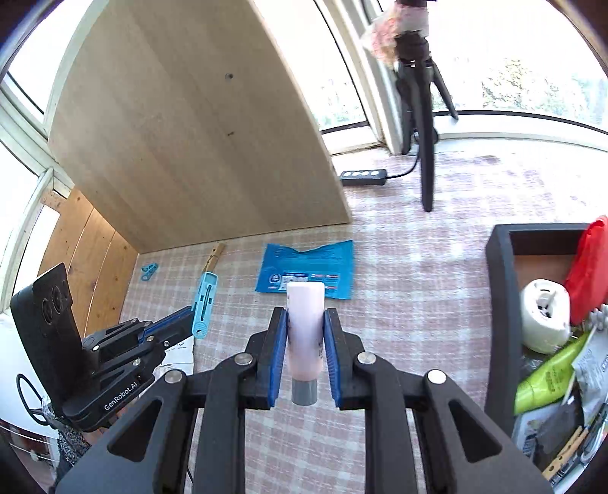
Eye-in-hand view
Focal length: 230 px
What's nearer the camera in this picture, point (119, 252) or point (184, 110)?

Point (184, 110).

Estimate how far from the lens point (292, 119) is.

18.7 centimetres.

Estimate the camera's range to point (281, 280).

28.2 centimetres.

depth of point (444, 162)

25.7 centimetres.

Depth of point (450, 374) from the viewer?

16.3 centimetres.

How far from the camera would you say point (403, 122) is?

23.2 centimetres.

